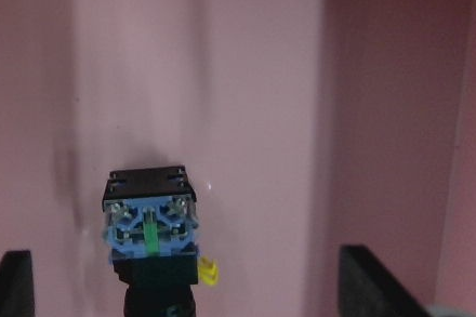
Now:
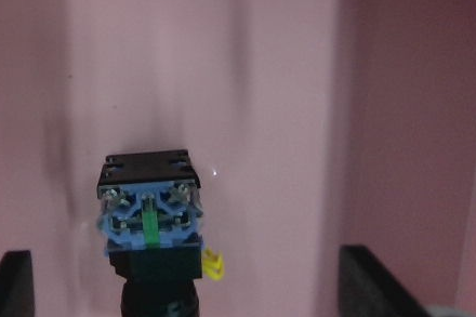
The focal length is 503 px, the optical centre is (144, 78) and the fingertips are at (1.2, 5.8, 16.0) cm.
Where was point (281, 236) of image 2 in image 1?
[270, 245]
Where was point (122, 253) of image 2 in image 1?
[125, 261]
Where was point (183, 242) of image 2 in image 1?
[181, 251]
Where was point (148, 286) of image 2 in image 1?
[149, 291]
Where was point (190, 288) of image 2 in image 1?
[188, 293]
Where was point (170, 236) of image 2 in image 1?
[169, 245]
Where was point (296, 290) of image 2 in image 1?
[285, 295]
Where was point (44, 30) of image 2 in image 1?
[54, 60]
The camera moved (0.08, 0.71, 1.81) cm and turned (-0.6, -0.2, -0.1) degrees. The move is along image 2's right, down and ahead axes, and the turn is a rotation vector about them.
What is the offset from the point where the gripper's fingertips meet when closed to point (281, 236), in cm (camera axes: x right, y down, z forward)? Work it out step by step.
In image 1: (270, 245)
Lens distortion: small
Corrected for the turn = (270, 245) rotated by (0.6, 0.2, 0.1) degrees = (271, 240)
Parallax in x = 271 - 281 = -10 px
Pixels from centre = 271 - 144 = 127 px
Depth = (focal length × move right - pixels from centre × move ahead) / parallax = (503 × 0.08 - 127 × 1.81) / (-10) = (40.24 - 229.87) / (-10) = -189.63 / (-10) = 19.0 cm
Right of the camera = (x - centre x) × depth / focal length = (281 - 144) × 19.0 / 503 = 5.2 cm
Down from the camera = (y - centre y) × depth / focal length = (236 - 78) × 19.0 / 503 = 6.0 cm
Offset = (right, down, depth) - fingertips = (5.2, 6.0, 19.0) - (1.2, 5.8, 16.0) = (4.0, 0.2, 3.0) cm
Would the fingertips close on that exact spot? no
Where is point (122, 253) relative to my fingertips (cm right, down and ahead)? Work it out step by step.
In image 1: (125, 261)
Lens distortion: small
Corrected for the turn = (125, 261) rotated by (0.6, 0.2, 0.1) degrees = (127, 255)
Parallax in x = 127 - 122 = 5 px, too small to triangulate
Estimated depth ≈ 17.1 cm
Right of the camera = (x - centre x) × depth / focal length = (122 - 144) × 17.1 / 503 = -0.7 cm
Down from the camera = (y - centre y) × depth / focal length = (253 - 78) × 17.1 / 503 = 5.9 cm
Offset = (right, down, depth) - fingertips = (-0.7, 5.9, 17.1) - (1.2, 5.8, 16.0) = (-1.9, 0.1, 1.1) cm
Would the fingertips close on that exact spot? maybe
